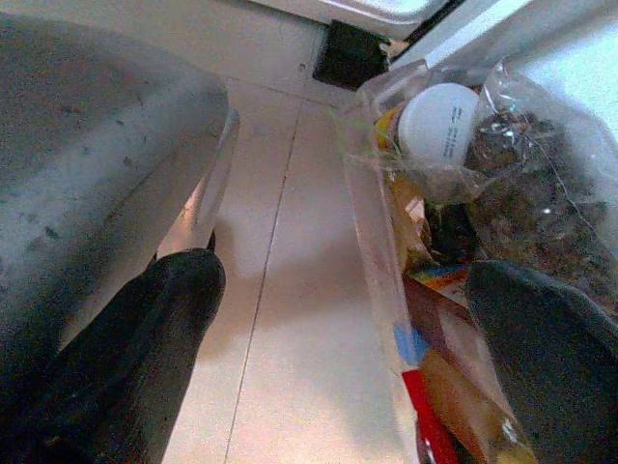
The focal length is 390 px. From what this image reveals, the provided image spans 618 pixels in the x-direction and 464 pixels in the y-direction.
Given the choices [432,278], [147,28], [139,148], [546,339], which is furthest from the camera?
[147,28]

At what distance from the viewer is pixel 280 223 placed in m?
0.552

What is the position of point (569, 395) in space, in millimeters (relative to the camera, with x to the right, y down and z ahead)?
(44, 29, 67)

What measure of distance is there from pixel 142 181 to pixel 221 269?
3.0 centimetres

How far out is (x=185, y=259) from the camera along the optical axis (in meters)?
0.088

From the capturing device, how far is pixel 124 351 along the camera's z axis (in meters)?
0.062

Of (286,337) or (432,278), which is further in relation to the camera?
(286,337)

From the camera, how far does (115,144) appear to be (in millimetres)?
91

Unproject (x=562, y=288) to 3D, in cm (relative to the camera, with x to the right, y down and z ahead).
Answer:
(4.8, 1.2, 7.5)

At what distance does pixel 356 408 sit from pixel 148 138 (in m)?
0.542

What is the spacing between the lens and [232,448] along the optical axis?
52.4 centimetres

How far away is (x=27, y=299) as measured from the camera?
0.066 m

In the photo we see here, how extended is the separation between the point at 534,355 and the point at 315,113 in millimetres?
503

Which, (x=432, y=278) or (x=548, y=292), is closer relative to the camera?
(x=548, y=292)

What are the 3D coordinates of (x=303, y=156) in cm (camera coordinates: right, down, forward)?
(-0.9, -10.0, 55.2)

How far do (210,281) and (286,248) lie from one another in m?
0.454

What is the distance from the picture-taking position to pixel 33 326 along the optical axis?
0.218 ft

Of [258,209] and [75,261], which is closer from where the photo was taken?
[75,261]

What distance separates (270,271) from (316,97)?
0.813ft

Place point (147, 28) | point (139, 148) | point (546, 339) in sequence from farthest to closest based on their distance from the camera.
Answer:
point (147, 28), point (139, 148), point (546, 339)

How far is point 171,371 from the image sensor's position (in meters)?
0.074

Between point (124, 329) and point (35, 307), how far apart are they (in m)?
0.017

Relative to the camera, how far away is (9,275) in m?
0.064
